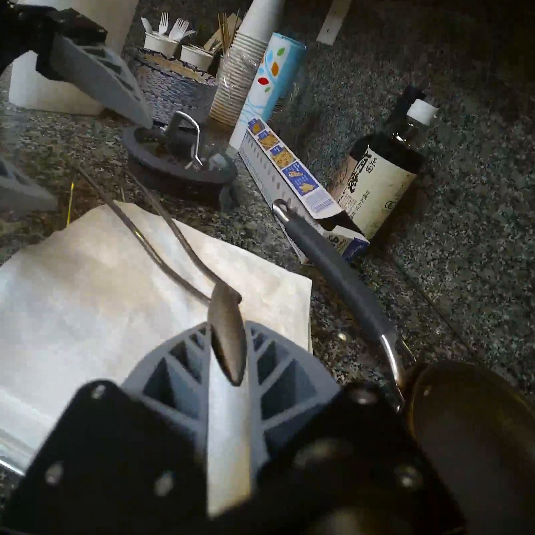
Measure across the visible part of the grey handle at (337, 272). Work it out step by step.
True span ≈ 14.9 cm
Opposite edges: (292, 210), (399, 358)
Apparent span = √((399 − 292)² + (358 − 210)²) = 183 px
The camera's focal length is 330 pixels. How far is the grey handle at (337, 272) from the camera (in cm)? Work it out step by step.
Depth = focal length × true span / apparent span = 330 × 14.9 / 183 = 26.9 cm
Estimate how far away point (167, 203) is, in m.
0.364
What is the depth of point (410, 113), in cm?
36.0
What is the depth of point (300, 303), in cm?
22.2
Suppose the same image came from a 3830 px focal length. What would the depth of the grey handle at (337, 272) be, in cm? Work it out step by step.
Depth = focal length × true span / apparent span = 3830 × 14.9 / 183 = 311.8 cm
